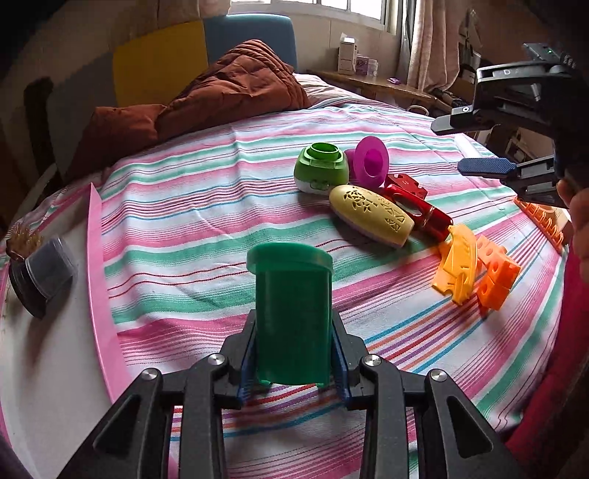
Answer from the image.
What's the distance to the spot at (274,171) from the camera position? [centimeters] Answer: 23.3 centimeters
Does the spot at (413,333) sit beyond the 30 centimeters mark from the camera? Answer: No
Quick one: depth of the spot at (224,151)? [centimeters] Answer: 26.5 centimeters
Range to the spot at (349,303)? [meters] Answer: 0.135 meters
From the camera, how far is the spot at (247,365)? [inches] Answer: 3.1 inches
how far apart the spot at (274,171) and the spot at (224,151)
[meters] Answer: 0.090 meters
